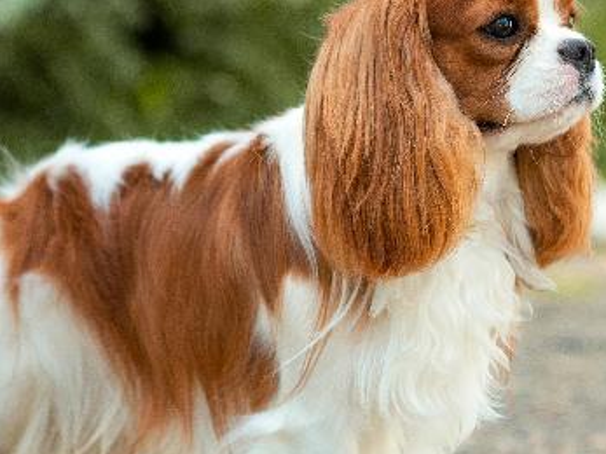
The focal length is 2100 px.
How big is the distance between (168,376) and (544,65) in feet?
3.63

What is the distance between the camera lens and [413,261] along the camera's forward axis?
4.16 meters

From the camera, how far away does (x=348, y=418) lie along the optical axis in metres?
4.37

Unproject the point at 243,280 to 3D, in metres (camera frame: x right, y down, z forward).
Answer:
(-0.12, 0.11, 4.46)

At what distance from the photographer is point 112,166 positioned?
4.83m

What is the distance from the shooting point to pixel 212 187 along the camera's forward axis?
459cm

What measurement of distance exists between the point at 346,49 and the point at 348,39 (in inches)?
0.9

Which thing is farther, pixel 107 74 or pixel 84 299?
pixel 107 74

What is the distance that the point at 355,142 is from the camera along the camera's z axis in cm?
414

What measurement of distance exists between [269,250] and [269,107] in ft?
28.4

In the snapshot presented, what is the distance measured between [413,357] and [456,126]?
49 cm

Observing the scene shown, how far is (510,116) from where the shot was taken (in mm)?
4251

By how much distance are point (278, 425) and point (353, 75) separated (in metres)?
0.76

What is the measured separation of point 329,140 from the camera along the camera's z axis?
164 inches

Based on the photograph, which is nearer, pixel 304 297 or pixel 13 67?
pixel 304 297

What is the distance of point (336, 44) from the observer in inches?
167

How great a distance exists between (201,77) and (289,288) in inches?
348

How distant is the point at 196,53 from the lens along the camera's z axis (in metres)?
13.4

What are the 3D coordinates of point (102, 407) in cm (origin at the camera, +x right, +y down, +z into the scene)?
(-45, 41, 481)

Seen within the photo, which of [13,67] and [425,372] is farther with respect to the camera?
[13,67]

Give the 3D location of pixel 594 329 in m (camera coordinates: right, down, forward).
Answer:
(1.39, 0.49, 9.95)
